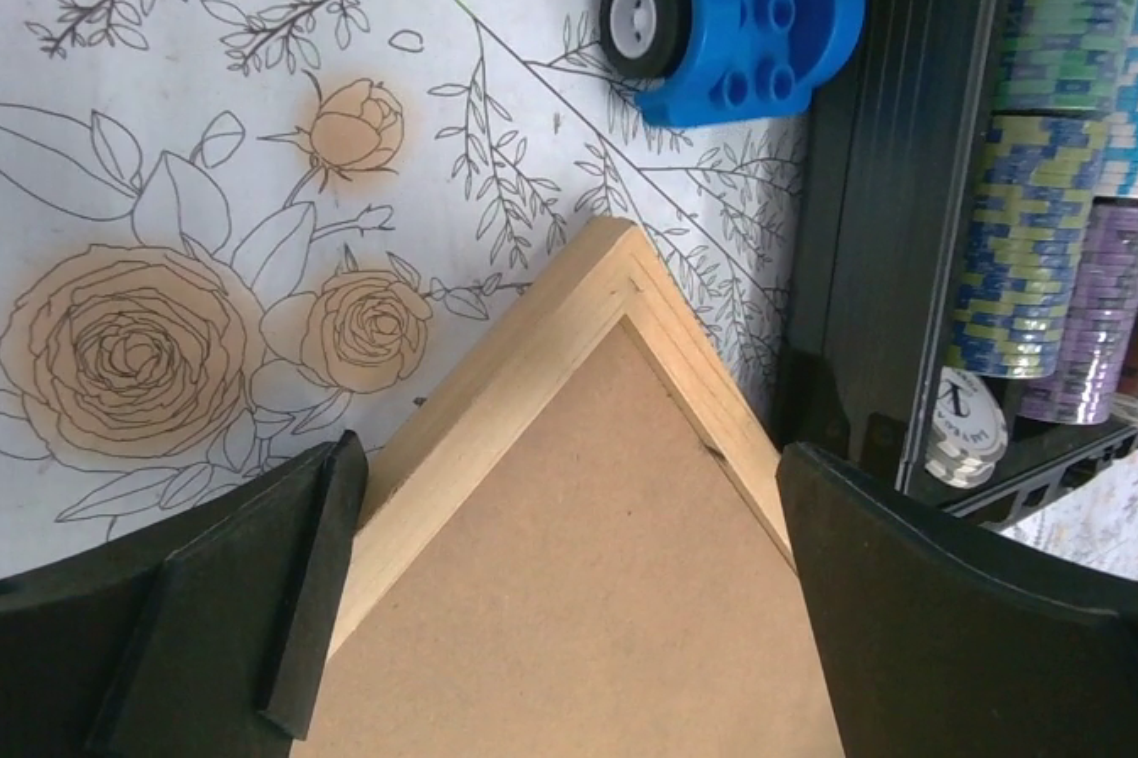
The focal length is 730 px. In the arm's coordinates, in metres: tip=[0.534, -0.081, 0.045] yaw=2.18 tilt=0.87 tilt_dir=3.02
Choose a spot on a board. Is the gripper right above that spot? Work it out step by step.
Board: at (575, 613)
Spot straight below the gripper: (521, 426)
Offset right in the picture ≈ 0.023 m
Offset up in the picture ≈ -0.062 m
Picture right, in the arm's axes = (cos(yaw), sin(yaw)) = (cos(2.18), sin(2.18)) = (-0.572, 0.820)
Picture up, in the arm's axes = (-sin(yaw), cos(yaw)) = (-0.820, -0.572)
Move = offset right × picture right + offset up × picture up = 0.023 × (-0.572, 0.820) + (-0.062) × (-0.820, -0.572) = (0.038, 0.054) m
Goal = tip + move = (0.534, -0.081) + (0.038, 0.054) = (0.572, -0.027) m
Length of the move = √(0.038² + 0.054²) = 0.066 m
Lined up (within 0.02 m)? 0.066 ≥ 0.02, so no
